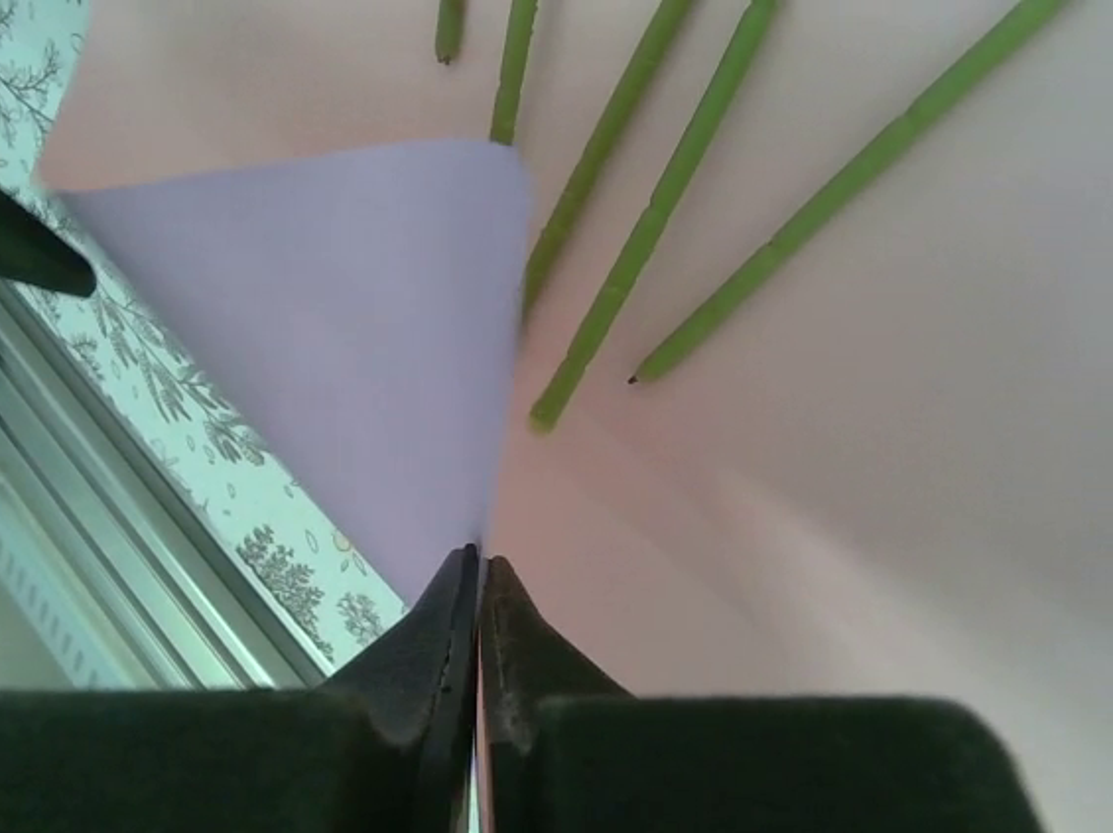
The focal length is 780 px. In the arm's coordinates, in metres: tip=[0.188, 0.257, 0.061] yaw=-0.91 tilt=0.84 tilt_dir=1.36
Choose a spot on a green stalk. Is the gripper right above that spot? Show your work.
Green stalk: at (983, 58)
Going straight down, the gripper lands at: (596, 506)
Gap right in the image ~ 0.067 m
Gap up in the image ~ 0.090 m
Image right, in the arm's axes = (cos(yaw), sin(yaw)) = (cos(-0.91), sin(-0.91)) = (0.614, -0.790)
Image up, in the arm's axes = (-sin(yaw), cos(yaw)) = (0.790, 0.614)
Move = gap right * image right + gap up * image up = 0.067 * (0.614, -0.790) + 0.090 * (0.790, 0.614) = (0.112, 0.002) m
New position = tip + move = (0.188, 0.257) + (0.112, 0.002) = (0.300, 0.259) m
Length of the move = sqrt(0.112**2 + 0.002**2) = 0.112 m
Lined up (within 0.02 m)? 0.112 >= 0.02, so no
